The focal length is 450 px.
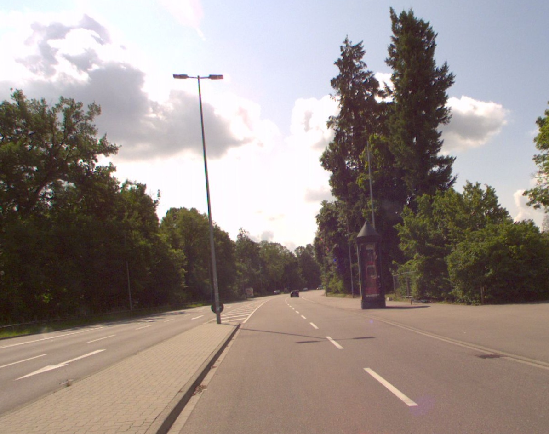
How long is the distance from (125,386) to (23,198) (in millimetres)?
47393

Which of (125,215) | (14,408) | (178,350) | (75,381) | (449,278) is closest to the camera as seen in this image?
(14,408)

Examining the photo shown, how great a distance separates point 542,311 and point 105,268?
2000 inches

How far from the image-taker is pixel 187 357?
10361 millimetres

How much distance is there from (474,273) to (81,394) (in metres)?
19.2

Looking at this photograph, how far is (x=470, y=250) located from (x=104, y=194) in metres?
42.5

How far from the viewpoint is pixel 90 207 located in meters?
55.3

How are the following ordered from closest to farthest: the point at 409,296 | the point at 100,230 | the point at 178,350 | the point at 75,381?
the point at 75,381 < the point at 178,350 < the point at 409,296 < the point at 100,230

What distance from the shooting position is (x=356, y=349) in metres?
10.7

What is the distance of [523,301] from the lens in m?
19.1

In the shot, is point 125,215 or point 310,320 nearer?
point 310,320

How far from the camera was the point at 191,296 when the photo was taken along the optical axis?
80.0m

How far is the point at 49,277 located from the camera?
4315cm

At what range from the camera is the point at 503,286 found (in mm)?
19529

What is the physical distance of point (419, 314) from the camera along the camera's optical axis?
62.2 ft

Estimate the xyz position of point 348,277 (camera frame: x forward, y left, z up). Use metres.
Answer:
(61.97, -10.76, -8.51)

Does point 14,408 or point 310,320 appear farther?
point 310,320

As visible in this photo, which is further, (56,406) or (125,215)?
(125,215)

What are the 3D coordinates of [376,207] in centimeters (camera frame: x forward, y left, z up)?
(4227, -1002, 92)

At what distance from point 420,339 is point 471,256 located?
1135 cm

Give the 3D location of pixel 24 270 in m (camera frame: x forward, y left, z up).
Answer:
(40.22, 20.06, -4.62)

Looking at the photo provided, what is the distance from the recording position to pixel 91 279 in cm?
5439

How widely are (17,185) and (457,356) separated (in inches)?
1869
